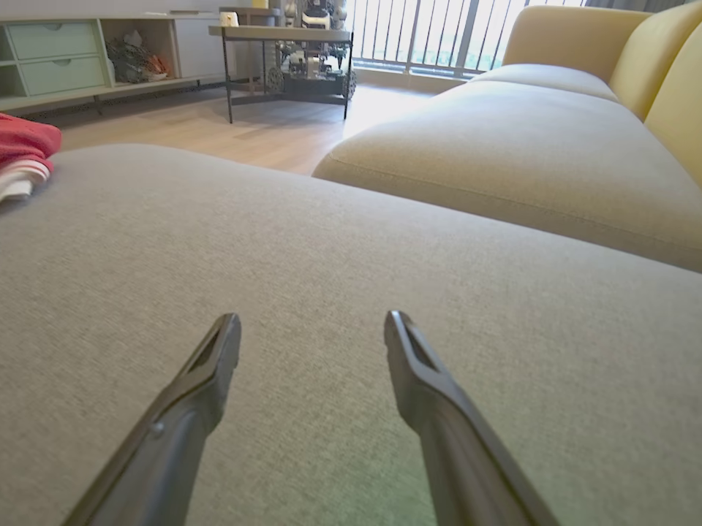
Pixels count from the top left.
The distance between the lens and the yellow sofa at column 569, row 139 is 0.671 m.
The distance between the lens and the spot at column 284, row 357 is 0.152 m.
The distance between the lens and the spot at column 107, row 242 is 0.218 m.
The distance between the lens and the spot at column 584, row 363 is 0.169 m.
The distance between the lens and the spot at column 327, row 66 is 3.034 m.
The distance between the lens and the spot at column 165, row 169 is 0.349 m.
